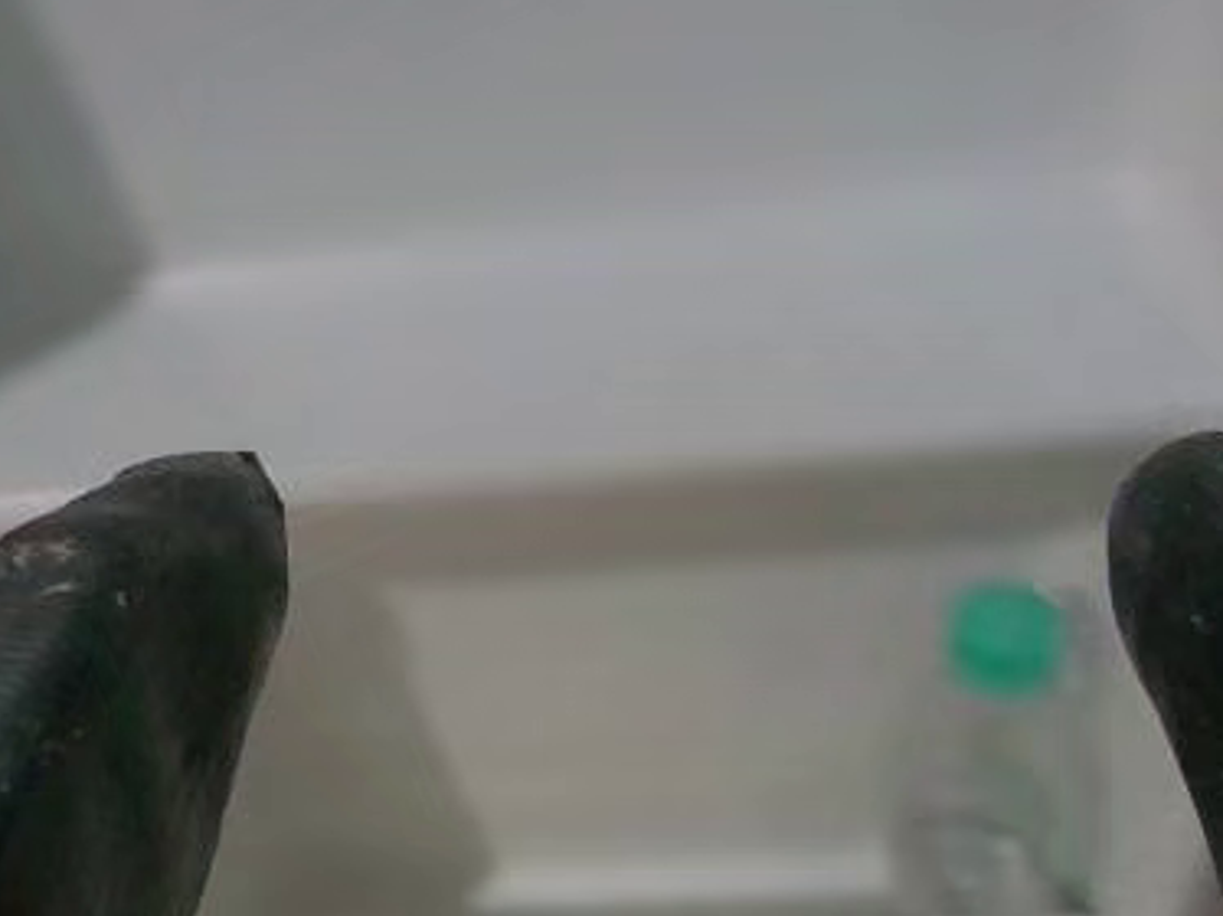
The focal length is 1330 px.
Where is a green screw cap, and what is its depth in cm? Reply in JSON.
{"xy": [1002, 629], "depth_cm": 32.8}
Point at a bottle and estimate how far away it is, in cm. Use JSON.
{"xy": [995, 809], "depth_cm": 38.0}
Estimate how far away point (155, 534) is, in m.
0.080
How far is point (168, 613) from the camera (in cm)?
7.8
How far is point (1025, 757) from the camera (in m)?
0.361
